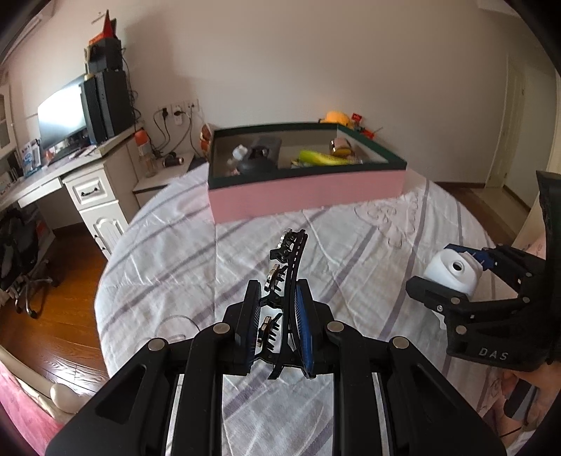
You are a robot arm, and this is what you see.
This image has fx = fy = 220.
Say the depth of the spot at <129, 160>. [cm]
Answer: 89.6 centimetres
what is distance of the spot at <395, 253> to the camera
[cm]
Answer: 20.9 centimetres
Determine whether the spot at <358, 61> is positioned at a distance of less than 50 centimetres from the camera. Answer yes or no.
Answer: No
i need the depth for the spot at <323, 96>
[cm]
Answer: 115.5 centimetres
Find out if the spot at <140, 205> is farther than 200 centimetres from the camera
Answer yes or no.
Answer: No
